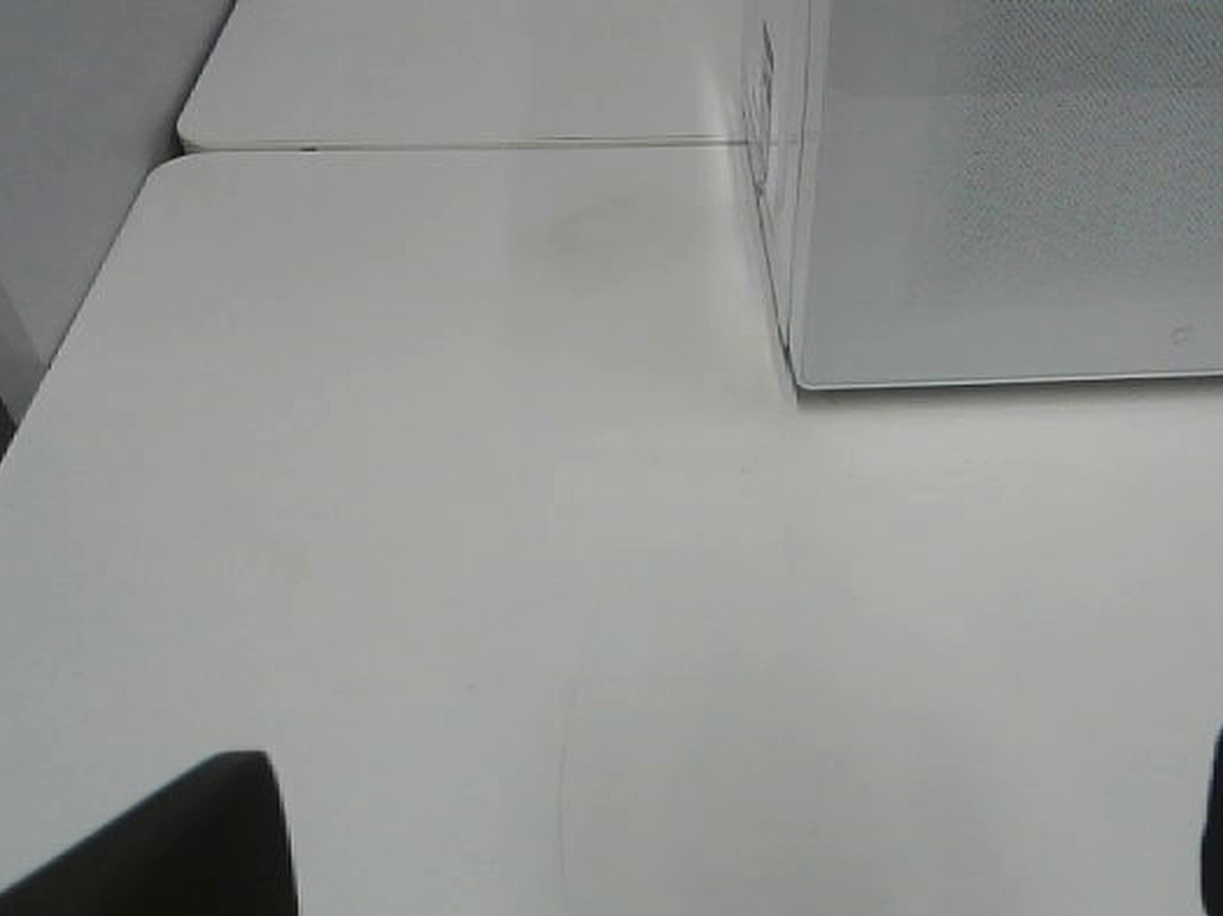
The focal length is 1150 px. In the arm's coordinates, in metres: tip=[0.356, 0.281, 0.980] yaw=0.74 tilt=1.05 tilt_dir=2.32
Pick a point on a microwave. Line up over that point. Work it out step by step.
Microwave: at (1112, 213)
Spot straight below the gripper: below the image
Offset right in the image ≈ 0.158 m
Offset up in the image ≈ 0.346 m
Image right, in the arm's axes = (cos(yaw), sin(yaw)) = (cos(0.74), sin(0.74)) = (0.738, 0.674)
Image up, in the arm's axes = (-sin(yaw), cos(yaw)) = (-0.674, 0.738)
Move = offset right × image right + offset up × image up = 0.158 × (0.738, 0.674) + 0.346 × (-0.674, 0.738) = (-0.117, 0.362) m
Target = tip + move = (0.356, 0.281) + (-0.117, 0.362) = (0.239, 0.643) m
Distance to move = √((-0.117)² + 0.362²) = 0.380 m
Already lined up (within 0.02 m)? 0.380 ≥ 0.02, so no
